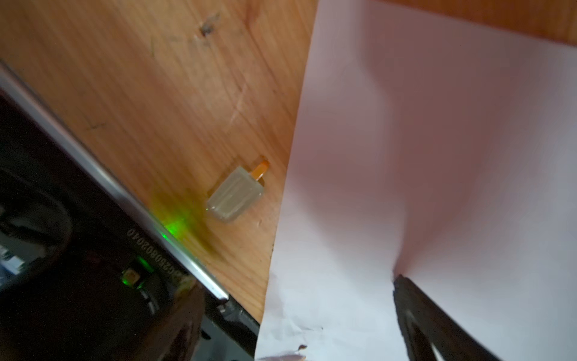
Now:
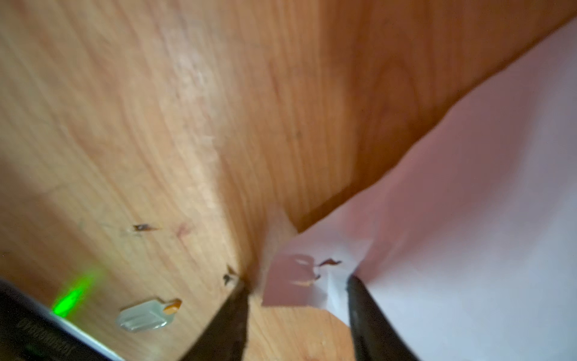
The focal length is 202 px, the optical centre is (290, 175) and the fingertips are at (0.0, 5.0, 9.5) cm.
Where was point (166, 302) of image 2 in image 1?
[253, 168]
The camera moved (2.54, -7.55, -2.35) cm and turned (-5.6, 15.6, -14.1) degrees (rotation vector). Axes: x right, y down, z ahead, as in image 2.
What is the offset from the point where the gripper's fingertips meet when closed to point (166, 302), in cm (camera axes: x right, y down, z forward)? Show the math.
Same point in image 1: (253, 168)
Lens distortion: small
Corrected for the turn = (253, 168) rotated by (5.6, -15.6, 14.1) degrees = (197, 130)
Parallax in y = 130 - 302 = -172 px
Pixels from centre = 130 - 175 = -45 px
Depth = (focal length * move down - pixels from centre * move ahead) / parallax = (202 * (-7.55) - (-45) * (-2.35)) / (-172) = (-1525.1 - 105.75) / (-172) = -1630.85 / (-172) = 9.5 cm
Right of the camera ≈ -5.9 cm
Down from the camera ≈ 5.6 cm
From the fingertips = (right, down, depth) - fingertips = (-5.9, 5.6, 9.5) - (0.0, 5.0, 9.5) = (-5.9, 0.6, 0.0) cm
Between the fingers? no
